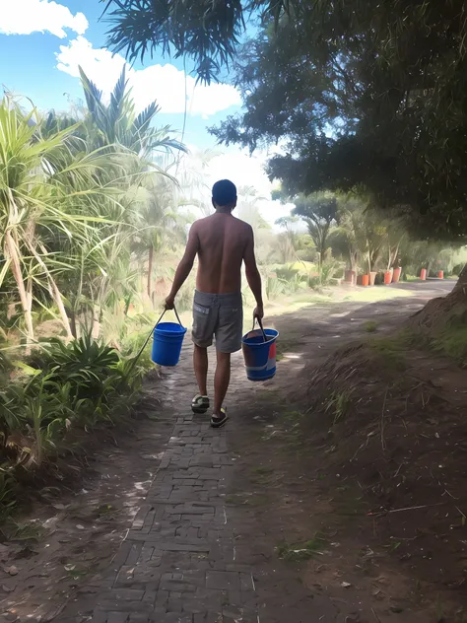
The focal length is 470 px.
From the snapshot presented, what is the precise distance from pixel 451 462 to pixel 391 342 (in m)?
1.54

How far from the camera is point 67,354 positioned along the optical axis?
3.20 m

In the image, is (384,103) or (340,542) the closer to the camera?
(340,542)

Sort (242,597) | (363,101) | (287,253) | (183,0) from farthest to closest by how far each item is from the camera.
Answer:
(287,253), (363,101), (183,0), (242,597)

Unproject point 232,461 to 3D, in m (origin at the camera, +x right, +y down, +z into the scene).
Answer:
(-0.01, 0.80, 2.51)

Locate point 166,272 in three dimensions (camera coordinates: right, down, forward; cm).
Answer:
(-100, -59, 709)

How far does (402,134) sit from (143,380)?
2.84m

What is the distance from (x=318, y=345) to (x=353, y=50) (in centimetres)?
285

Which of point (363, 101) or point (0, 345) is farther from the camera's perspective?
point (363, 101)

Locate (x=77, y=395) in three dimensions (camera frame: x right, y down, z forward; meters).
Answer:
(-0.97, 0.52, 2.92)

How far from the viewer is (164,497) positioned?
2.12m

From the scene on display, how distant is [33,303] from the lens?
4.04m

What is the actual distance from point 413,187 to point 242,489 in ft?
10.7

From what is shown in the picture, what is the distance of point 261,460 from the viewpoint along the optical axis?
8.29 feet

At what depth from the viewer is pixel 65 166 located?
4078 mm

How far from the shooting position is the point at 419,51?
240 centimetres

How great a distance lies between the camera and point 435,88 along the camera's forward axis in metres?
2.41

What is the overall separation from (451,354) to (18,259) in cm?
295

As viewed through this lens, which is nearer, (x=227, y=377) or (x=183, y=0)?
(x=183, y=0)

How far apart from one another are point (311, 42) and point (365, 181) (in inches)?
74.9

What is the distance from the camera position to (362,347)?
3371mm

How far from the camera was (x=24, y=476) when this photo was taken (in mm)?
2059

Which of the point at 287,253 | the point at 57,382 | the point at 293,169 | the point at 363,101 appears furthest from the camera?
the point at 287,253
